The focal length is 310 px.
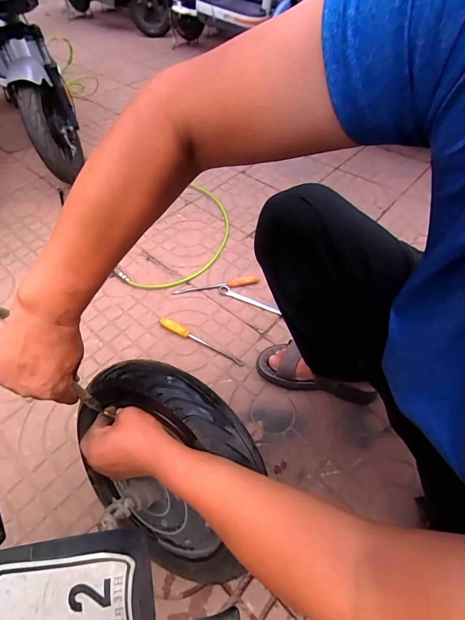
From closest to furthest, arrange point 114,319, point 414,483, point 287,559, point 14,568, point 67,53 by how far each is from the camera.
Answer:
point 14,568 < point 287,559 < point 414,483 < point 114,319 < point 67,53

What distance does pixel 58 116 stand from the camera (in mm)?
1172

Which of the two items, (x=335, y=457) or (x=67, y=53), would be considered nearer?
(x=335, y=457)

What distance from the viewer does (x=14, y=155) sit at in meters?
1.45

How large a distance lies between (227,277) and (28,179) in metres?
1.06

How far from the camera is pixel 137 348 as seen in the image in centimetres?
82.5

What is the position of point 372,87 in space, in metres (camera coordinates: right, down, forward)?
(0.086, -0.136, 0.191)

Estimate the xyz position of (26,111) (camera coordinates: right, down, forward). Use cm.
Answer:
(-67.0, -64.4, 101.7)

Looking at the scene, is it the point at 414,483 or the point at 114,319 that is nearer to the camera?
the point at 414,483

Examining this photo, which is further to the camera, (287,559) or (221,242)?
(221,242)

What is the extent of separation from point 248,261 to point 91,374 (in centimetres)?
57.5

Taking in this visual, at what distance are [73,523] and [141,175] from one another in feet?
2.13

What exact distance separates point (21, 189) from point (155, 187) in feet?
4.53

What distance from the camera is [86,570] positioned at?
8.29 inches

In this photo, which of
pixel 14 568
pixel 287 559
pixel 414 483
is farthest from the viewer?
pixel 414 483

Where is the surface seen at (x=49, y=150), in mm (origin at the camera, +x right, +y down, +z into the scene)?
(-629, -550, 1076)

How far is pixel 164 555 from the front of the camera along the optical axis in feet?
1.67

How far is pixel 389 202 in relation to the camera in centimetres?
123.7

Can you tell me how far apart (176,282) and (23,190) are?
90.3cm

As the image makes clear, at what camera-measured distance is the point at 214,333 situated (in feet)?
2.82

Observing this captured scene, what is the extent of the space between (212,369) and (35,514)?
0.45 m

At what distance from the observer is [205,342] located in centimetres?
83.7

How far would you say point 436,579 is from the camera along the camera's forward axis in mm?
201
